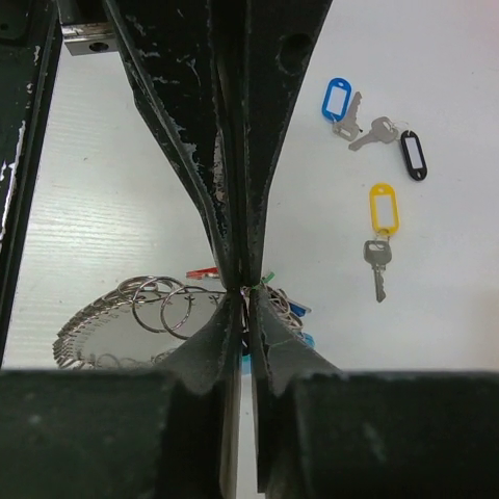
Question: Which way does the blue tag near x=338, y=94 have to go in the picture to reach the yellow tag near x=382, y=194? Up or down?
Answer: Down.

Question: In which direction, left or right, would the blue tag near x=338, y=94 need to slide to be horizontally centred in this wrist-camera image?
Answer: Left.

